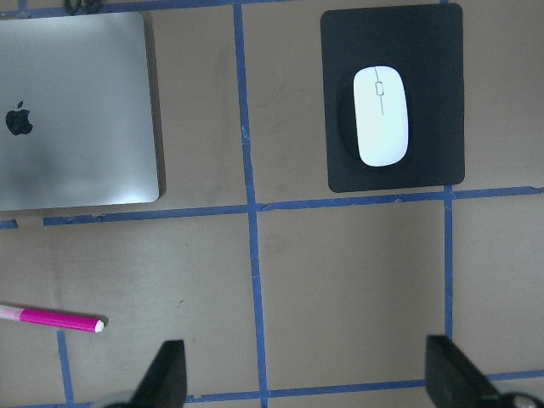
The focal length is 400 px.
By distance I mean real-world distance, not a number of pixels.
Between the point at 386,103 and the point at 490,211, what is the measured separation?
189 millimetres

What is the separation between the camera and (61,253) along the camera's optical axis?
479 millimetres

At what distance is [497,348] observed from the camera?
1.648ft

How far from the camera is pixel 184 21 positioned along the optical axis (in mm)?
449

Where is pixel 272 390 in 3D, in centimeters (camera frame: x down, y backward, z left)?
(23.8, -50.4, 0.2)

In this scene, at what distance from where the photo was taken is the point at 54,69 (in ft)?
1.46

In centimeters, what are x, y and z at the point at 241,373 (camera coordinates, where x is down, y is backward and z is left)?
(21.5, -50.0, 4.0)

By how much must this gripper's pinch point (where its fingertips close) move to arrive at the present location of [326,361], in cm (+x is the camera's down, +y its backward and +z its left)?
(14.2, -34.0, -5.5)

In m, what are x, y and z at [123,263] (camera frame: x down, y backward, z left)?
(0.073, -0.481, 0.183)

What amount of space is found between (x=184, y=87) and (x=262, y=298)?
27.0 cm

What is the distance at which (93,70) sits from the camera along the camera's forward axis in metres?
0.45

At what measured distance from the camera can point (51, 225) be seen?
0.47 meters

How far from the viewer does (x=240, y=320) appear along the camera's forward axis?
492mm

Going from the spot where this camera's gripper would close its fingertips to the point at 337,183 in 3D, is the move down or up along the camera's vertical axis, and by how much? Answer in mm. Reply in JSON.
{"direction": "up", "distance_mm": 83}

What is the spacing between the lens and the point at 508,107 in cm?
46.6

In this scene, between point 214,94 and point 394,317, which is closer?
point 214,94

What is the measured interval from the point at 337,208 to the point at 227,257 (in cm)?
14.6

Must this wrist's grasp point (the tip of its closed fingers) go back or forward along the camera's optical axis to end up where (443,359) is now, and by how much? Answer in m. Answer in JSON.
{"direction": "back", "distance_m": 0.031}

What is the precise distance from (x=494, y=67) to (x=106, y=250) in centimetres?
50.9

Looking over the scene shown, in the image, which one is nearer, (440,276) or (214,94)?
(214,94)

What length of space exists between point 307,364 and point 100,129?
0.38 meters

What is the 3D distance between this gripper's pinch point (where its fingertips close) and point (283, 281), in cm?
32.9

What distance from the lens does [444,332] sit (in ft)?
1.64

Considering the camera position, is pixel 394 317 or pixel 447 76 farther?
pixel 394 317

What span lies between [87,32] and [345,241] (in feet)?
1.26
